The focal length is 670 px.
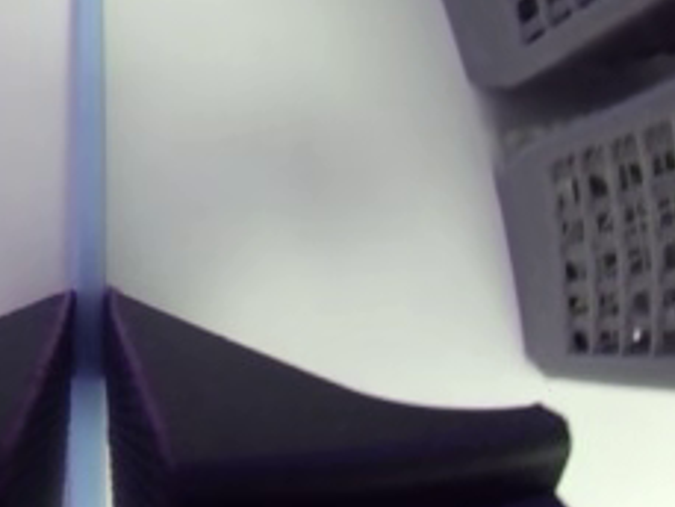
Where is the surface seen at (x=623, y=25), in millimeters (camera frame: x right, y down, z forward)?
(50, -34, 101)

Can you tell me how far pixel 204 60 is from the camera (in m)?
0.123

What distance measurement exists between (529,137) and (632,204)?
0.114 feet

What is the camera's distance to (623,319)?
11.6cm

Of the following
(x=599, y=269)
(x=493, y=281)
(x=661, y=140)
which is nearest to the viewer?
(x=661, y=140)

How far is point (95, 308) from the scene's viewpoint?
11.0 cm

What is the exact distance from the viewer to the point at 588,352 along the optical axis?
127 millimetres

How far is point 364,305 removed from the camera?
132 millimetres

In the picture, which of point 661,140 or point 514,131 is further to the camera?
point 514,131

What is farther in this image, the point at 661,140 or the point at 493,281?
the point at 493,281

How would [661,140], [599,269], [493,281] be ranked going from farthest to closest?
[493,281] → [599,269] → [661,140]

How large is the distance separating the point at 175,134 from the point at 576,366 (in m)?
0.092

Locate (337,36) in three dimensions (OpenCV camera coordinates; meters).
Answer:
(0.001, -0.044, 0.134)

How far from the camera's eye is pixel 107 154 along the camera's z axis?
115 millimetres

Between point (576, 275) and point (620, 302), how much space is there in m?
0.013

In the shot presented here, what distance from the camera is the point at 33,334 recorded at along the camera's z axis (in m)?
0.074

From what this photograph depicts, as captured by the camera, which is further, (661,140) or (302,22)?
(302,22)

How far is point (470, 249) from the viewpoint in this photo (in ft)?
0.465

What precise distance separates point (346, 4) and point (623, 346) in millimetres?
88

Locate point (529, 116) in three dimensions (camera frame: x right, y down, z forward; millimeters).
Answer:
(46, -29, 150)

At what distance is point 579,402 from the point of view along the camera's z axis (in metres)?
0.152

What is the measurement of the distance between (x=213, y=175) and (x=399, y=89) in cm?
4.4

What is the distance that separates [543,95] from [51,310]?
0.120 meters
